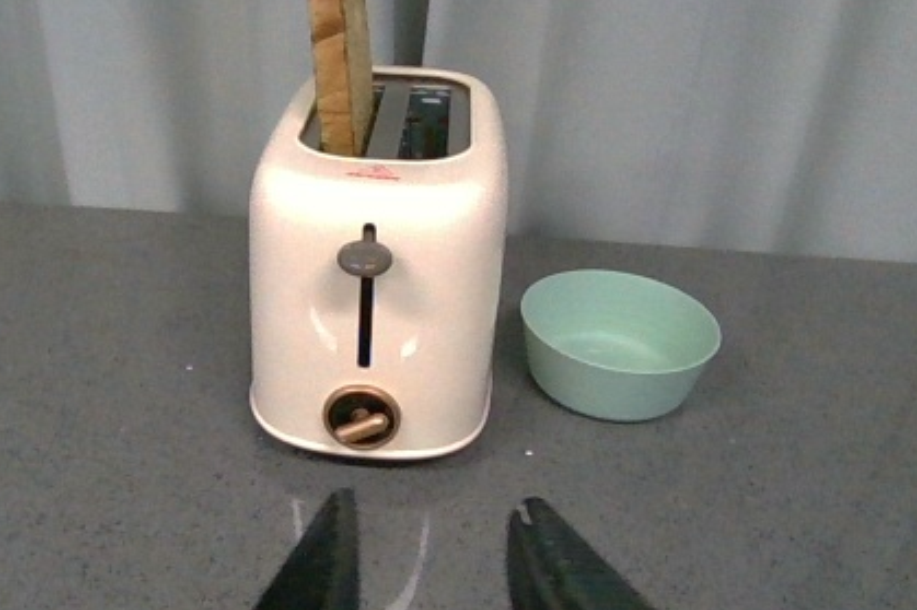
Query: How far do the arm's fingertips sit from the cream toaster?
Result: around 286 millimetres
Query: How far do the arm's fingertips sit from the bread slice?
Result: around 367 millimetres
